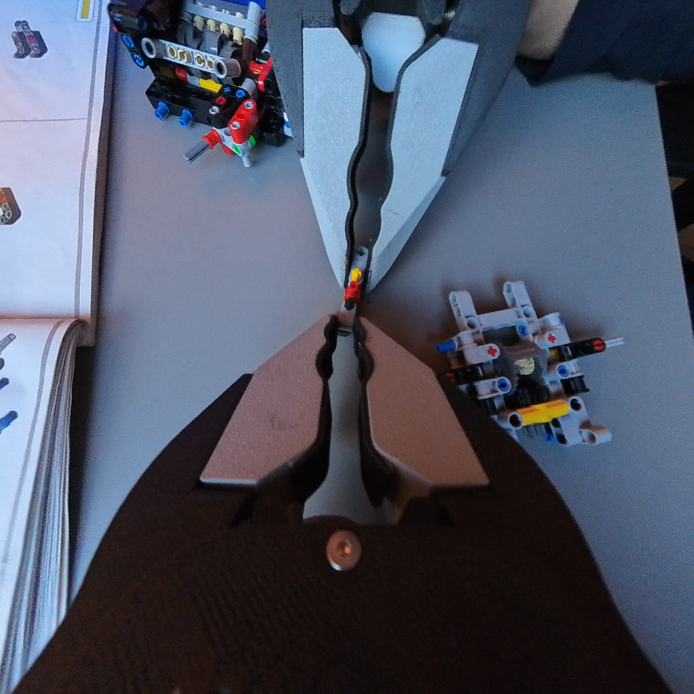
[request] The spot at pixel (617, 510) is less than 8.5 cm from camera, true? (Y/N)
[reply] N
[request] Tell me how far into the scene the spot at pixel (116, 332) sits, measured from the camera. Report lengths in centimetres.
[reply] The spot at pixel (116, 332) sits about 15.2 cm away.
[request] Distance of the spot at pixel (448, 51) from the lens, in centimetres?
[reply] 10.5 cm from the camera.
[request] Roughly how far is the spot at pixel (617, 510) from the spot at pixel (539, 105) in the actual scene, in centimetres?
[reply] I'd say 26.3 cm.
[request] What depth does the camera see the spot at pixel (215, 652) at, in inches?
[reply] The camera is 1.6 in from the spot at pixel (215, 652).
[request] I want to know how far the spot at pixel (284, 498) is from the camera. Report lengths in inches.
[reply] Maybe 2.7 in.
